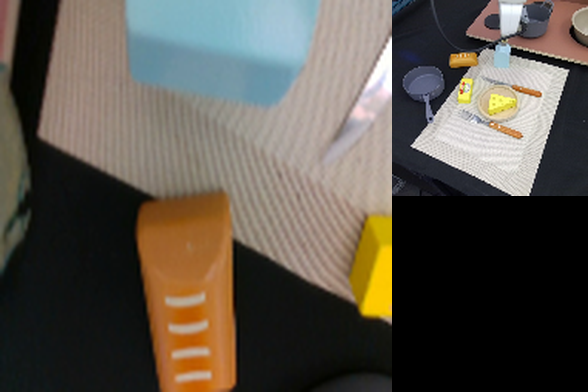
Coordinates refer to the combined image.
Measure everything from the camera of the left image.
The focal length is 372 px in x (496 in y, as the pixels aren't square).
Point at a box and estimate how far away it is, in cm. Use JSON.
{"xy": [374, 264], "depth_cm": 18.8}
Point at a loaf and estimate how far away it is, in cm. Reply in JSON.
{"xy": [188, 292], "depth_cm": 18.7}
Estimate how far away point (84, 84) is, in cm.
17.0
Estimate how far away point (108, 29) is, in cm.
16.0
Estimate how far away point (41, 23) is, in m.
0.160
